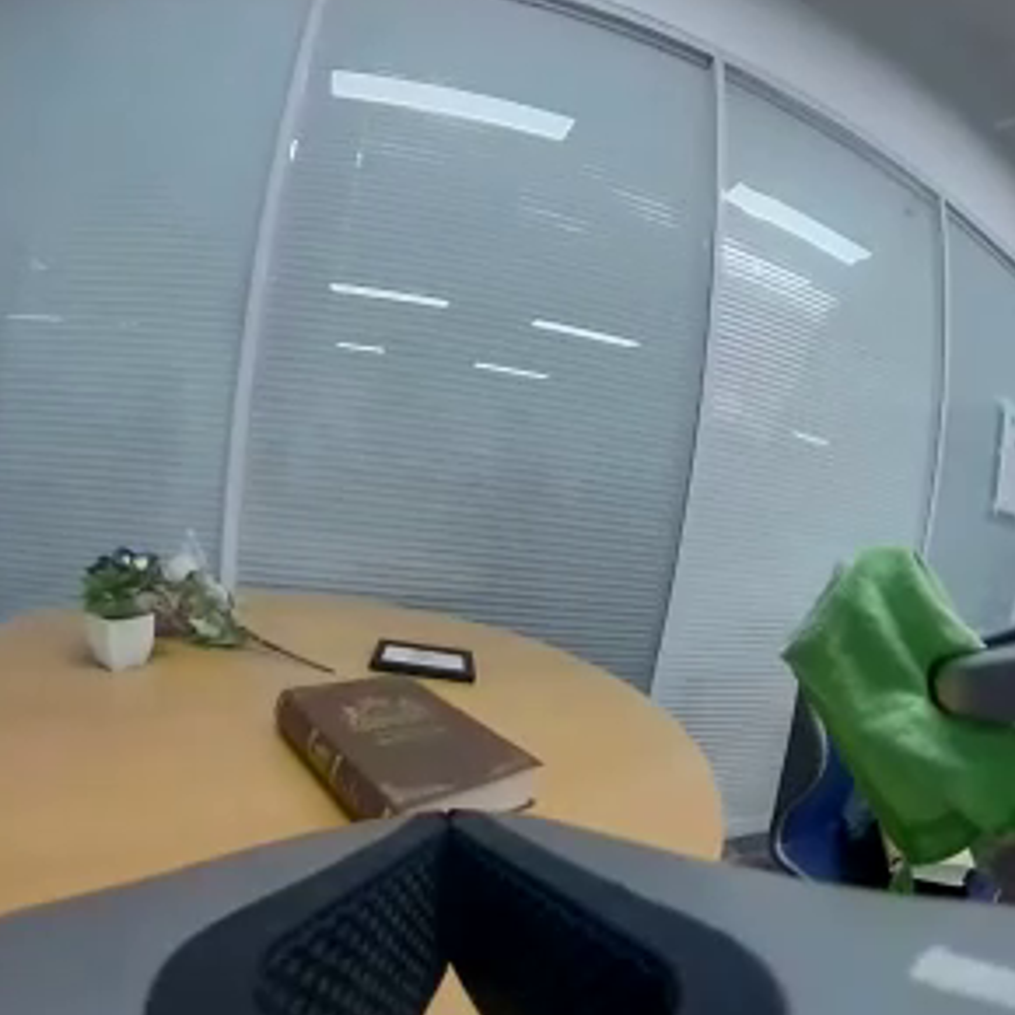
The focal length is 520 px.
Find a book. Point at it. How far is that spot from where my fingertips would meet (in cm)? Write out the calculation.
Where the fingertips would meet: at (491, 801), depth ≈ 11.0 cm
Book: at (400, 743), depth ≈ 44.3 cm
Forward = object depth - fingertip depth = 44.3 - 11.0 = 33.3 cm
Right of the fingertips ≈ -5.5 cm
Down from the fingertips ≈ 10.8 cm
Straight-line distance = sqrt(forward^2 + right^2 + down^2) = sqrt(33.3^2 + (-5.5)^2 + 10.8^2) = 35.4 cm
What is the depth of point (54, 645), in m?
0.604
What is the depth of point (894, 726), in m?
0.184
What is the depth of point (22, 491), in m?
0.960
